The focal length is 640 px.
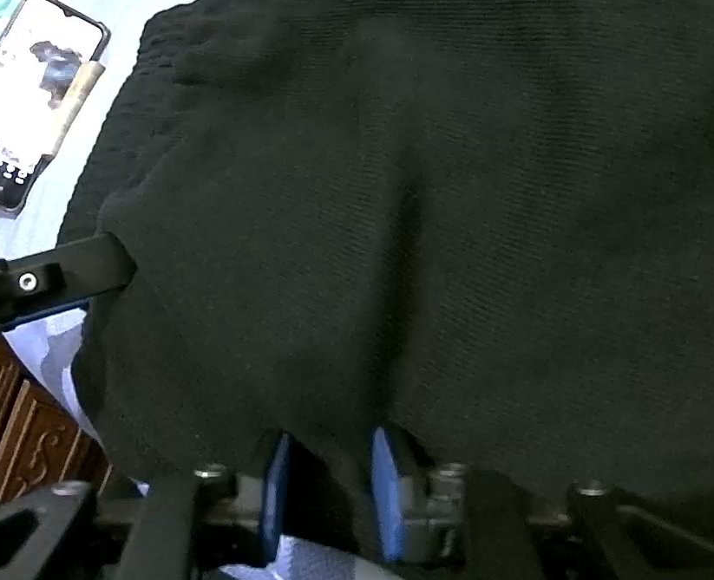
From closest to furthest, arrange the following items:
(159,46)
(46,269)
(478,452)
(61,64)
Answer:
(478,452), (46,269), (159,46), (61,64)

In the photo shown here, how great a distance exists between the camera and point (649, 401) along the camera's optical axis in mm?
110

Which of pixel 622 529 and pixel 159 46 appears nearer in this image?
pixel 622 529

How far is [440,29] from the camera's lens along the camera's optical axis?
0.180m

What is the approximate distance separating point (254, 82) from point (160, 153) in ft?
0.153

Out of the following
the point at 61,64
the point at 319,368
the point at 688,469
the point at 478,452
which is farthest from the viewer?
the point at 61,64

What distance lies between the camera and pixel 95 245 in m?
0.191

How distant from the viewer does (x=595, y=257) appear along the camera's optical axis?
0.135m

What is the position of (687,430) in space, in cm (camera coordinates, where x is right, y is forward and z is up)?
(6.0, 10.4, -2.5)

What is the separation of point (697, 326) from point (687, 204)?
0.030 metres

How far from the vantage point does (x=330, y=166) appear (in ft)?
0.613

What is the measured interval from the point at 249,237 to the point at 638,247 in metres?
0.107

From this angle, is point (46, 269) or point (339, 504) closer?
point (339, 504)

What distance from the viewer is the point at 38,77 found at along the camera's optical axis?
1.375ft

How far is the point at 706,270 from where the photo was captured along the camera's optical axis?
4.59 inches

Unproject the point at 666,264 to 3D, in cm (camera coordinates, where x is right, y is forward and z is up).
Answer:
(6.5, 12.4, 0.5)

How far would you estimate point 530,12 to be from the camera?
0.524 ft

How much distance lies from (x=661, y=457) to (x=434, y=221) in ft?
0.274

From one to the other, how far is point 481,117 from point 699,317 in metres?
0.080

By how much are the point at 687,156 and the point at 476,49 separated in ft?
0.231

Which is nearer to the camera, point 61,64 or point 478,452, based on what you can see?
point 478,452

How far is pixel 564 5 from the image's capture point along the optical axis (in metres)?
0.152

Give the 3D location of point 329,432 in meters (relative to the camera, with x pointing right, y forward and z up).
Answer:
(-0.006, 0.142, -0.032)
